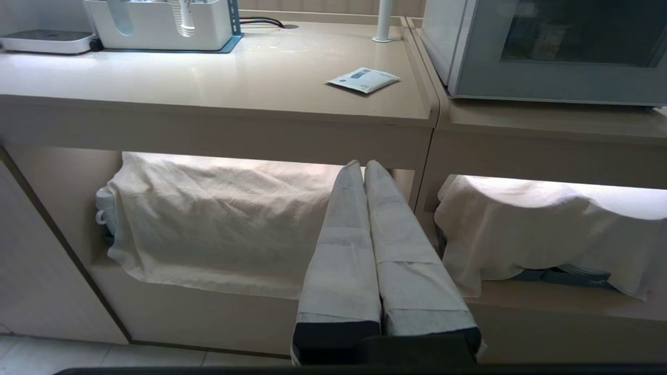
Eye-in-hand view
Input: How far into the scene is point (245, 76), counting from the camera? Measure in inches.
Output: about 26.8 inches
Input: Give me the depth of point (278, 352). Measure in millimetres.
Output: about 1093 millimetres
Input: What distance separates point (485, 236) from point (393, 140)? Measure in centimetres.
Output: about 42.2 centimetres
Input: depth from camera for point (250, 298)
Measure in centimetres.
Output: about 90.0 centimetres
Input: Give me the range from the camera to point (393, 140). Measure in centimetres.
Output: about 58.1 centimetres
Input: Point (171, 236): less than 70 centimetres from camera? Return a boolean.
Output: false
